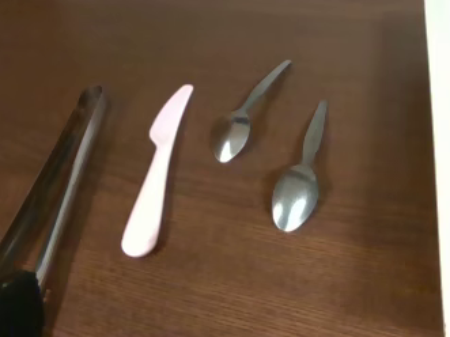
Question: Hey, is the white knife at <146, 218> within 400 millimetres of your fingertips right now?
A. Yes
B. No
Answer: A

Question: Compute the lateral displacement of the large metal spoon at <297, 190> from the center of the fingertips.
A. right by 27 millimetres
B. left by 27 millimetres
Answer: A

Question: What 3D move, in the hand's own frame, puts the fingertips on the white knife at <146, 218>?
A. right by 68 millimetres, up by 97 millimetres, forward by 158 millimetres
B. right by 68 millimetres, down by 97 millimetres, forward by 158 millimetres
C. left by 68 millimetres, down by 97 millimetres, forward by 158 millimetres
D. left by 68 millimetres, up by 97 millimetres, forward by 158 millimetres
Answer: C

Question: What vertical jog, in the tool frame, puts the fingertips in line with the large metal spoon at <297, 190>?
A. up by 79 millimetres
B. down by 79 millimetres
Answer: B

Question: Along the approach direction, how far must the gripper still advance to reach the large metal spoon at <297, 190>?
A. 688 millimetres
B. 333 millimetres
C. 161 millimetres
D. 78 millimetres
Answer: C

